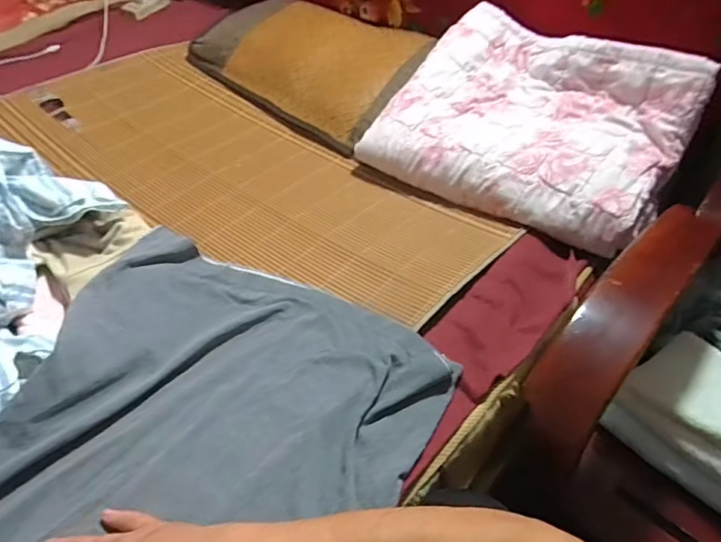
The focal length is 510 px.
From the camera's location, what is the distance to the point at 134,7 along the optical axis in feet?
4.749

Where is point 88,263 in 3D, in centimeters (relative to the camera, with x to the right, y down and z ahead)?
(-35.8, -0.9, 68.3)

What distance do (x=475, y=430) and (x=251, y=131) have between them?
0.725 metres

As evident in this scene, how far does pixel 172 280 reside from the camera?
2.204 feet

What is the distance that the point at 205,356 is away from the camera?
601 mm

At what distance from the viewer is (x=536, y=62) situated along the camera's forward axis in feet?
2.845

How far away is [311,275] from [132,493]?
33.7cm

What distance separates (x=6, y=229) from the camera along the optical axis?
607 millimetres

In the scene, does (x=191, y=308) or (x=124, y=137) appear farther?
(x=124, y=137)

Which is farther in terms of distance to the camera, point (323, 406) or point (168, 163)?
point (168, 163)

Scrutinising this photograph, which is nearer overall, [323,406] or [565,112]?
[323,406]

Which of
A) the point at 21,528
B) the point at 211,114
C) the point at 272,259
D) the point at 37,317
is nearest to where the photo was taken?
the point at 21,528

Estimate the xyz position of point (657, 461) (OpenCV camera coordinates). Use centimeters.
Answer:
(35.5, 22.8, 58.1)

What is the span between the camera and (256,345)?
60.5cm

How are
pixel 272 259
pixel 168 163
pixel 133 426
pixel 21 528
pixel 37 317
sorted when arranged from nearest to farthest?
pixel 21 528, pixel 133 426, pixel 37 317, pixel 272 259, pixel 168 163

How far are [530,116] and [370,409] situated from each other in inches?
21.94

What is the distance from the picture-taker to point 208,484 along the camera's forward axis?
0.475m

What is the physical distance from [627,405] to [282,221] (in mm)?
547

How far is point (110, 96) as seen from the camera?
43.05 inches

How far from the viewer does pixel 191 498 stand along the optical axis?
0.468 m

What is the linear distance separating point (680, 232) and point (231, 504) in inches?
22.15

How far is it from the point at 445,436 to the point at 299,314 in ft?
0.776

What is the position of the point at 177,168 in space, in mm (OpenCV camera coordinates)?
(-328, -183, 933)
